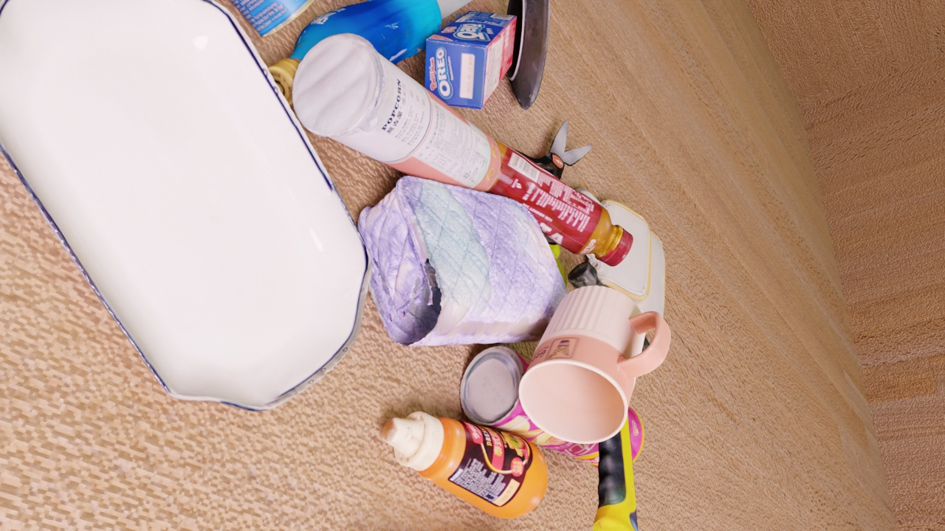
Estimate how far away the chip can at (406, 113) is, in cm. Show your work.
Opposite edges: (295, 73), (500, 162)
True size across the view ≈ 17.9 cm
Size in the image = √((500 - 295)² + (162 - 73)²) = 223 px
Focal length ≈ 680 px
Distance = focal length × true size / size in the image = 680 × 17.9 / 223 = 54.6 cm
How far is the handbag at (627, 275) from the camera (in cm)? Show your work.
Opposite edges: (600, 202), (662, 314)
True size across the view ≈ 16.4 cm
Size in the image = √((662 - 600)² + (314 - 202)²) = 128 px
Distance = focal length × true size / size in the image = 680 × 16.4 / 128 = 87.1 cm
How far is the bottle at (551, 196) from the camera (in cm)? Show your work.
Opposite edges: (499, 171), (626, 255)
True size across the view ≈ 15.3 cm
Size in the image = √((626 - 499)² + (255 - 171)²) = 152 px
Distance = focal length × true size / size in the image = 680 × 15.3 / 152 = 68.4 cm
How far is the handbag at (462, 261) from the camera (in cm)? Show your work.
Opposite edges: (370, 289), (566, 291)
True size across the view ≈ 16.8 cm
Size in the image = √((566 - 370)² + (291 - 289)²) = 196 px
Distance = focal length × true size / size in the image = 680 × 16.8 / 196 = 58.3 cm
